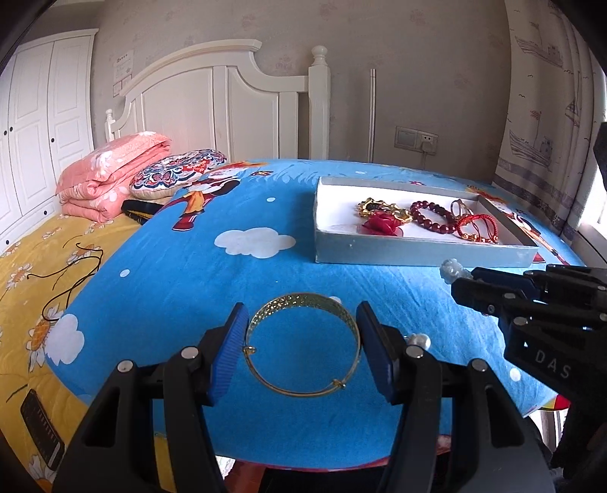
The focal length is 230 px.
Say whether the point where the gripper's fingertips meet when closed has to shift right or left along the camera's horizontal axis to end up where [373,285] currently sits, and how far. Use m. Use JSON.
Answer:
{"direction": "right", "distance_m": 0.060}

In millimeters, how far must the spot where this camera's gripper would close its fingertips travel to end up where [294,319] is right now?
34

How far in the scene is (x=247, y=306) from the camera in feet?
0.559

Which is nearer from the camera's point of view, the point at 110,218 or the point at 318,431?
the point at 318,431

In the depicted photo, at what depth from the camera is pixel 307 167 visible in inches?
19.27

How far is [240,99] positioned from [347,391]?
1042 millimetres

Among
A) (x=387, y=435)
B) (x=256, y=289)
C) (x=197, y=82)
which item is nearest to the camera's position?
(x=387, y=435)

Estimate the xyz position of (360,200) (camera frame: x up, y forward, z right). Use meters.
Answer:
(0.071, 0.323, 0.082)

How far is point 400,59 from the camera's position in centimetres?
60.8

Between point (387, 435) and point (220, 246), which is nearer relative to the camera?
point (387, 435)

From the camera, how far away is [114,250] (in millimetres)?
533

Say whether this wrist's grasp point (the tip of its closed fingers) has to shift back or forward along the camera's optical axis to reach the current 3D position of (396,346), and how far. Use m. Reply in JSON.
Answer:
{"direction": "back", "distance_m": 0.051}

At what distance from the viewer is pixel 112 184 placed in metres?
0.709

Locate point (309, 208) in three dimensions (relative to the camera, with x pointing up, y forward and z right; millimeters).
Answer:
(57, 320, 9)

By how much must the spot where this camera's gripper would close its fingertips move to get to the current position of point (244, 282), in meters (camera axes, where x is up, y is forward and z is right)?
(0.007, 0.063, -0.049)

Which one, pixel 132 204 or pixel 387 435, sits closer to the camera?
pixel 387 435

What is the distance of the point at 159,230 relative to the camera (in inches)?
10.74

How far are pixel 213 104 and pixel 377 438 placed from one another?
115.9cm

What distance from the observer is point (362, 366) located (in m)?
0.128

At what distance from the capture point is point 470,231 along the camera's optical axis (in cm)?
26.2

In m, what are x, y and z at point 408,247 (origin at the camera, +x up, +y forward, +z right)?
(0.002, 0.195, 0.095)

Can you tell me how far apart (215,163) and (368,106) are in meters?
0.565

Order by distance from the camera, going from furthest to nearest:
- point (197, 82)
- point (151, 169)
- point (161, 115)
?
point (161, 115), point (197, 82), point (151, 169)

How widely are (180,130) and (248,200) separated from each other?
3.184 feet

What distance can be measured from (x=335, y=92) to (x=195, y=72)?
2.182 feet

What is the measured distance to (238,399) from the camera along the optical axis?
10.9cm

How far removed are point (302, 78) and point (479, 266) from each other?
2.824 feet
